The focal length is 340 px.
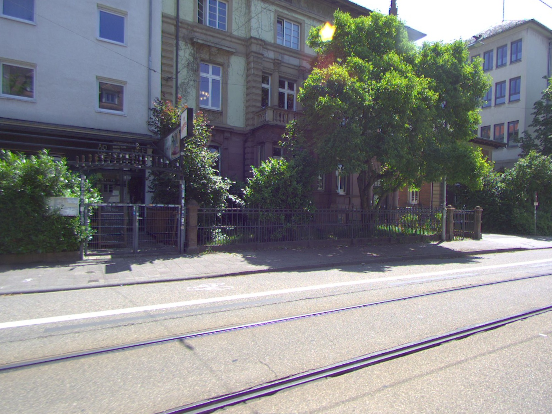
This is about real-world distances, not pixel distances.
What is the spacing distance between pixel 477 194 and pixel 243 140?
58.2 ft

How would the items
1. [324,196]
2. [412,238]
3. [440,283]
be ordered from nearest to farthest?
[440,283] → [412,238] → [324,196]

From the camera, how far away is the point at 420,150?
14849 mm

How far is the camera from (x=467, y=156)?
13.1 metres

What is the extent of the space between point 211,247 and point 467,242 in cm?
1178

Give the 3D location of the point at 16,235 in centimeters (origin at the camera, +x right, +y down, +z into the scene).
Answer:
(-617, 65, 815)

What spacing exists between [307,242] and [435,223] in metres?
8.49

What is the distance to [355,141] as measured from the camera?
1165 centimetres

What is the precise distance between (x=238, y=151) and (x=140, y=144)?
191 inches

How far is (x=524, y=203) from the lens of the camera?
23.0 m

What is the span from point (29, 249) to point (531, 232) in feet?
85.0

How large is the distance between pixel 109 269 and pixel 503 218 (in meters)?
24.8

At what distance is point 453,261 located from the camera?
10.4 meters

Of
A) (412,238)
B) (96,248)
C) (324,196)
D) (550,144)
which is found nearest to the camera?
(96,248)

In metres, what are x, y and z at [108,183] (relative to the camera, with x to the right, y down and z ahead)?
(-8.78, -1.18, 17.93)

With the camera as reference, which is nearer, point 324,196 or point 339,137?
point 339,137

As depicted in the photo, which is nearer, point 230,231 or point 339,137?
point 339,137

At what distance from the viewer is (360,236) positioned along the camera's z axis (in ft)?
46.4

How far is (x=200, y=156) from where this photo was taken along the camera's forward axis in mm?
11191

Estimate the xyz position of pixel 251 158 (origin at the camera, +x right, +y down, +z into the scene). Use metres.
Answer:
(-1.25, -2.38, 17.51)

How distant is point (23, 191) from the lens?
7.99m

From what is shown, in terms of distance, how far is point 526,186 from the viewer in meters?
23.1

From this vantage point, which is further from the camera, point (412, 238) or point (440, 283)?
point (412, 238)
